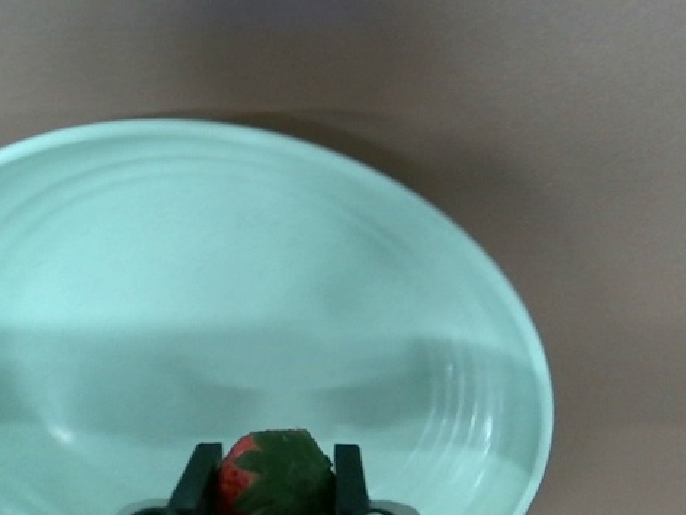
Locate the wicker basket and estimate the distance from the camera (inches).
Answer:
I don't see a wicker basket.
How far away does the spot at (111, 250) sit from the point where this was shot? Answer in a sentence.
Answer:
I'd estimate 6.1 inches.
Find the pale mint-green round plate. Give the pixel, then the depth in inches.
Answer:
(60, 274), 6.2 inches
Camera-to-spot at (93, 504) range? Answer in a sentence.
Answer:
It's about 7.7 inches away.
